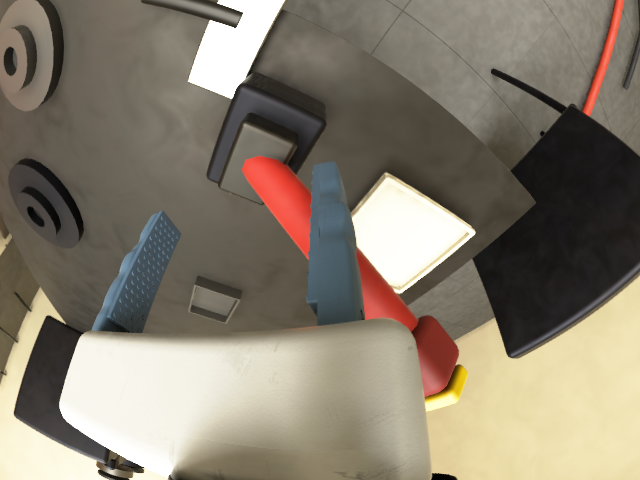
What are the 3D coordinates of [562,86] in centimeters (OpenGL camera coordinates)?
(110.4, 69.9, -71.6)

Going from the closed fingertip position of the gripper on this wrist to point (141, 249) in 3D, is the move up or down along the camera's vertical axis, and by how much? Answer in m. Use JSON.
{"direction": "down", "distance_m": 0.034}

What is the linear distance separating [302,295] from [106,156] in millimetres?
342

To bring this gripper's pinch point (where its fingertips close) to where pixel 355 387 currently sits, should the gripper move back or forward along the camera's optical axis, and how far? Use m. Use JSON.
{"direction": "back", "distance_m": 0.089}

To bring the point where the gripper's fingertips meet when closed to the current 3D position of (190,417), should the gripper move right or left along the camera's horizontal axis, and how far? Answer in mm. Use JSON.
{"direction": "left", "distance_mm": 28}

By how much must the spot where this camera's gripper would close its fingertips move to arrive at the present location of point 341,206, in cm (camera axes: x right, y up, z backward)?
(0.9, -1.7, 3.6)

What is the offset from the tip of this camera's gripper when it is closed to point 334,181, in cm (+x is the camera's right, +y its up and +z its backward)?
(0.7, -0.4, 2.2)

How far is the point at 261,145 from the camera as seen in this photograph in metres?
0.161

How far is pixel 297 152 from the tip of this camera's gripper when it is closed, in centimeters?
6.7

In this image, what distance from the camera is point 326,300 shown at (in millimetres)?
72

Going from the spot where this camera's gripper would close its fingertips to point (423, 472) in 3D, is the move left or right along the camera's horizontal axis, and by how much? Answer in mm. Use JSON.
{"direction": "right", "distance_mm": 19}

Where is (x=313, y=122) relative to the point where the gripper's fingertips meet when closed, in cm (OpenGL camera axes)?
(-0.3, 5.2, -3.9)

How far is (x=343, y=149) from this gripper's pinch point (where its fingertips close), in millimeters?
122

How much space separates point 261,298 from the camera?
0.429 metres

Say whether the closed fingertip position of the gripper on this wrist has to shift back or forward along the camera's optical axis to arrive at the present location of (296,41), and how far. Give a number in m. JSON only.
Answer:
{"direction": "forward", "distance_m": 0.034}

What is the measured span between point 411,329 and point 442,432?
3.126m

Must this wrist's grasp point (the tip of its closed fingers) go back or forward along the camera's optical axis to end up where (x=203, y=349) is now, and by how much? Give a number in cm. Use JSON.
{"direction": "back", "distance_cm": 7.5}

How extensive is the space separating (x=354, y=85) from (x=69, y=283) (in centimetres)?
71.9

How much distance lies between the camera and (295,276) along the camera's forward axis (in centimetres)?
38.2

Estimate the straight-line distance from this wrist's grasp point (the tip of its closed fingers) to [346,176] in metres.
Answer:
0.135
